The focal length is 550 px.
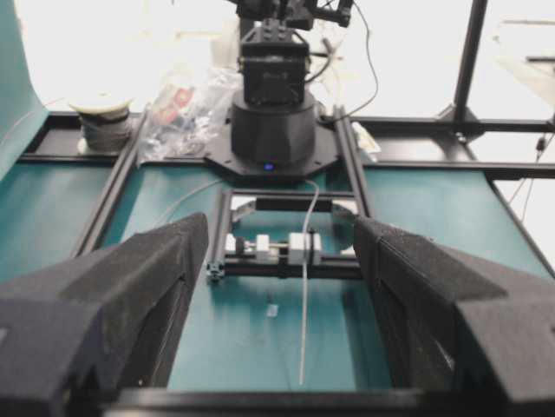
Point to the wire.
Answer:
(304, 305)

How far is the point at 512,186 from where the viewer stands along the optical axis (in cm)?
78.3

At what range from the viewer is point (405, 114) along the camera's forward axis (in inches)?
39.96

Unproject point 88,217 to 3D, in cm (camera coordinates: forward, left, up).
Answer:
(65.3, 21.3, -1.5)

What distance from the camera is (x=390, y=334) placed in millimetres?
137

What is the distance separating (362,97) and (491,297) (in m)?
1.014

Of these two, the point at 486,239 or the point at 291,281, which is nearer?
the point at 291,281

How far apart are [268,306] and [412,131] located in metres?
0.502

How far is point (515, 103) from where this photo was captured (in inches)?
43.51

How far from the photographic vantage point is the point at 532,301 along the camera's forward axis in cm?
9.4

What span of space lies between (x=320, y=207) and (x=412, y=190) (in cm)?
16.0

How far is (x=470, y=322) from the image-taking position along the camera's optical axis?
93 millimetres

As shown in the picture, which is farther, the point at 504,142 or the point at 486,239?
the point at 504,142

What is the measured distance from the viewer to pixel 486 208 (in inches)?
28.65

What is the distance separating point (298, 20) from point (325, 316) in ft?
1.370

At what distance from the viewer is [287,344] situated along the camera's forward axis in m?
0.516

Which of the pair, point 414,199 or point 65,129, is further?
point 65,129

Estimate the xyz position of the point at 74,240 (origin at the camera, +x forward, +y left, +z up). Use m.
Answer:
(0.651, 0.230, -0.041)
